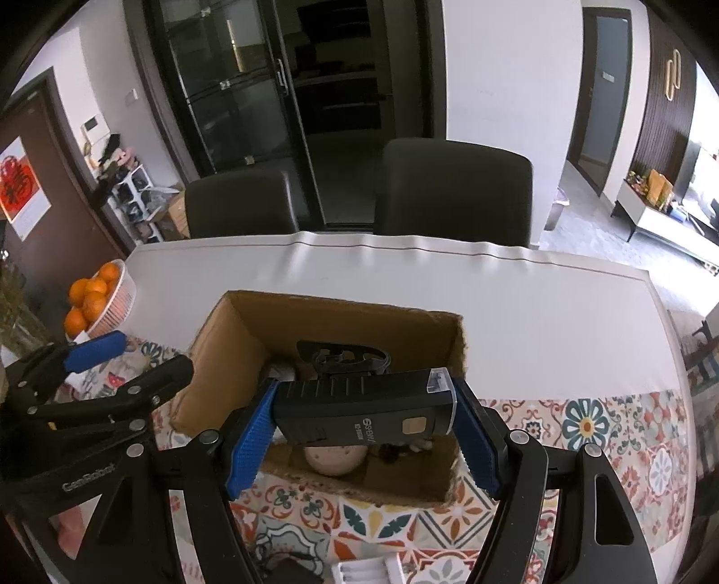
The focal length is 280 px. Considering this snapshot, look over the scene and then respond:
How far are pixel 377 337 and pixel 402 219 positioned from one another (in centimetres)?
46.7

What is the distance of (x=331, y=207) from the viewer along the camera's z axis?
6.098 feet

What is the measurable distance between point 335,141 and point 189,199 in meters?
2.626

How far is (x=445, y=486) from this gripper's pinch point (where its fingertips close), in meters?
0.097

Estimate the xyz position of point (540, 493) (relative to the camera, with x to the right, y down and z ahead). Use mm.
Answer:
(46, 48, 49)

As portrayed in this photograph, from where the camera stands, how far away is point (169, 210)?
136.6 cm

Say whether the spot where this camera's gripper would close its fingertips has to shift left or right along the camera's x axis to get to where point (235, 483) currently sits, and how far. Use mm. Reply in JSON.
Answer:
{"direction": "left", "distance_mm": 38}

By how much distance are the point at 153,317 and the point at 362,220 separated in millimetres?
1456

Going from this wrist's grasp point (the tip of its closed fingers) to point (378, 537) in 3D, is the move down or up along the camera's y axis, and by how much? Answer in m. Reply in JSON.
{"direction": "down", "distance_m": 0.218}

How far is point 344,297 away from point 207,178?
520mm

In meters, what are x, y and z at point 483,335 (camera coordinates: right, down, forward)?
(0.171, 0.037, 0.369)

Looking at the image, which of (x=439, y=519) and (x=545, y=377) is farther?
(x=545, y=377)

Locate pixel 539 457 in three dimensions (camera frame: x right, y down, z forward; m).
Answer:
(0.052, 0.044, 0.061)

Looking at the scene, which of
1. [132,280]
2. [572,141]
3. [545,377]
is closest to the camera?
[545,377]

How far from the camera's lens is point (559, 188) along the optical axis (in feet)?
4.605

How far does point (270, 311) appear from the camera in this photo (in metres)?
0.270

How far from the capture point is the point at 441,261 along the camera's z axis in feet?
1.513

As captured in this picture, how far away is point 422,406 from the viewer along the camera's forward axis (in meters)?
0.097

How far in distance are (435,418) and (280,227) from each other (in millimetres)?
582

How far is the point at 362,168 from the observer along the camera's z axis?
2.199m

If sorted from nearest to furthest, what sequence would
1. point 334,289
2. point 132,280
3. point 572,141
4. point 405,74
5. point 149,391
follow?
point 149,391, point 334,289, point 132,280, point 405,74, point 572,141

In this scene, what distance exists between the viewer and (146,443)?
6.8cm

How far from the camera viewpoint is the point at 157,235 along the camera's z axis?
154.0 cm

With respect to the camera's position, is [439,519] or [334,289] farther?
[334,289]

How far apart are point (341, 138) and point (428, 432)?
10.901 feet

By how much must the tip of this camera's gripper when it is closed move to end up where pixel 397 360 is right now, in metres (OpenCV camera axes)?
(0.035, 0.018, 0.161)

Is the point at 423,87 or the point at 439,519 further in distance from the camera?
the point at 423,87
